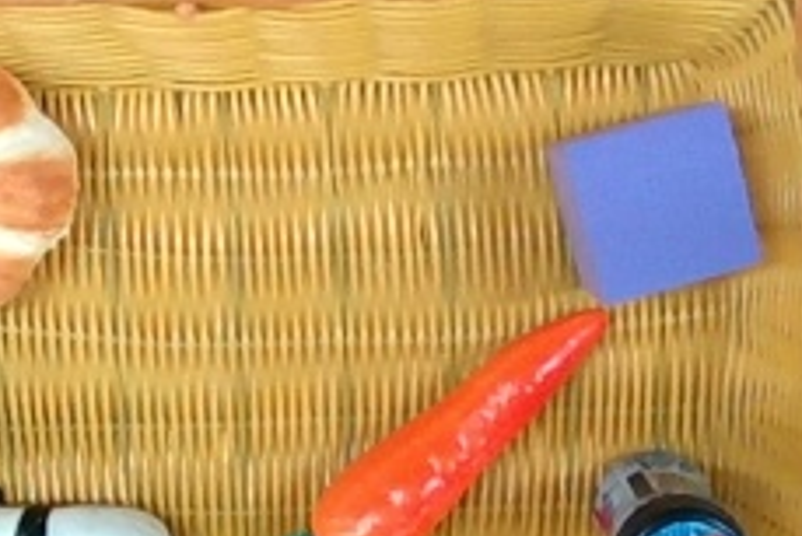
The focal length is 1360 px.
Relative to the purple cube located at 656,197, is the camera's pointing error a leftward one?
yes
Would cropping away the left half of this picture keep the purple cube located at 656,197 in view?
yes
